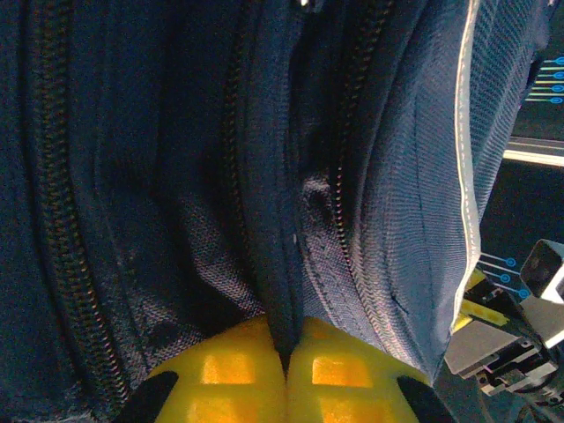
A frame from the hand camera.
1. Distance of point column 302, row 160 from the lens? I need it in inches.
3.5 in
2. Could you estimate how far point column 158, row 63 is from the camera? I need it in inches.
3.1 in
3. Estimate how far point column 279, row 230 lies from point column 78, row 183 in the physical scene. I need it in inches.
1.8 in
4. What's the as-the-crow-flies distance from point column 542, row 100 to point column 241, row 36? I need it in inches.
29.5 in
